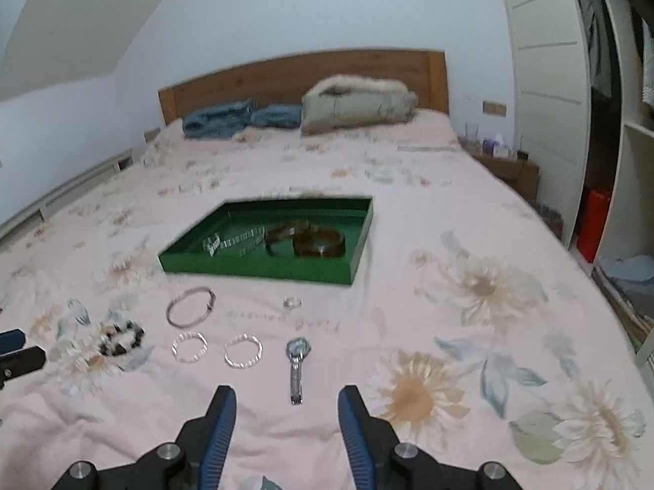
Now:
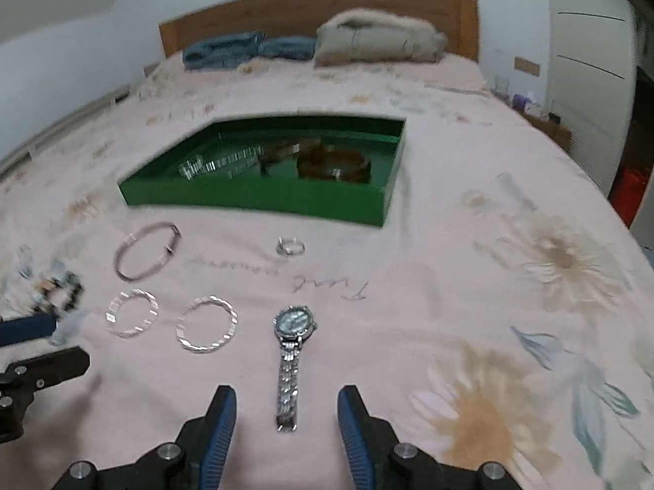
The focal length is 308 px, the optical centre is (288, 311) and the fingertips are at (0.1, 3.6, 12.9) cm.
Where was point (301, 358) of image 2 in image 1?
[302, 366]
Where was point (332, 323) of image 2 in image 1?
[320, 345]
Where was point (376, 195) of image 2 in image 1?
[347, 266]
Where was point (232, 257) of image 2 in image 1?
[254, 310]
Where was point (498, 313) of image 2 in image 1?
[425, 331]
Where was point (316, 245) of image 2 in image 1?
[308, 300]
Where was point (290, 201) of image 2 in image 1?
[289, 272]
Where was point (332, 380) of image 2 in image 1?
[321, 376]
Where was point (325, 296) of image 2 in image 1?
[315, 330]
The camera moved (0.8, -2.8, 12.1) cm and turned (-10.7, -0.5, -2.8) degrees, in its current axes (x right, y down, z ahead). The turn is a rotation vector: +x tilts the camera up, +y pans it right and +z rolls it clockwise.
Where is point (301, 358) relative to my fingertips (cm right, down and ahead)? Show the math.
Match in image 1: (302, 366)
Lens distortion: small
Without the rotation = (302, 366) rotated by (10.7, 0.5, 2.8) degrees = (303, 309)
Disparity in y = 309 - 358 = -49 px
Pixels from centre = 309 - 311 = -2 px
Depth = (focal length * move down - pixels from centre * move ahead) / disparity = (308 * (-2.8) - (-2) * 12.1) / (-49) = (-862.4 - (-24.2)) / (-49) = -838.2 / (-49) = 17.1 cm
Right of the camera = (x - centre x) * depth / focal length = (301 - 288) * 17.1 / 308 = 0.7 cm
Down from the camera = (y - centre y) * depth / focal length = (358 - 311) * 17.1 / 308 = 2.6 cm
From the fingertips = (right, down, depth) - fingertips = (0.7, 2.6, 17.1) - (0.1, 3.6, 12.9) = (0.6, -1.0, 4.2) cm
Would the fingertips close on that exact spot? no
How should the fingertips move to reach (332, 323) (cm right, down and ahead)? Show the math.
Match in image 1: (320, 345)
Lens distortion: small
Without the rotation = (320, 345) rotated by (10.7, 0.5, 2.8) degrees = (322, 289)
Disparity in y = 289 - 323 = -34 px
Pixels from centre = 289 - 311 = -22 px
Depth = (focal length * move down - pixels from centre * move ahead) / disparity = (308 * (-2.8) - (-22) * 12.1) / (-34) = (-862.4 - (-266.2)) / (-34) = -596.2 / (-34) = 17.5 cm
Right of the camera = (x - centre x) * depth / focal length = (332 - 288) * 17.5 / 308 = 2.5 cm
Down from the camera = (y - centre y) * depth / focal length = (323 - 311) * 17.5 / 308 = 0.7 cm
From the fingertips = (right, down, depth) - fingertips = (2.5, 0.7, 17.5) - (0.1, 3.6, 12.9) = (2.4, -2.9, 4.6) cm
Would the fingertips close on that exact spot? no
